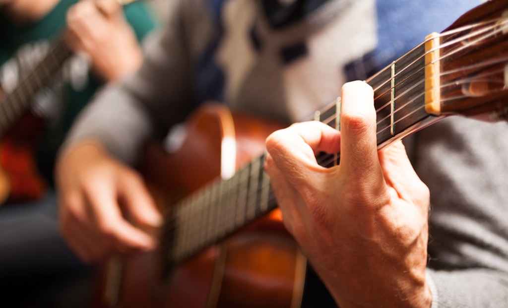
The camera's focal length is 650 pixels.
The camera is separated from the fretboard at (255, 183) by 616 millimeters.
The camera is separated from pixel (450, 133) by 555 millimeters.
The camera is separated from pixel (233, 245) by 701 millimeters.
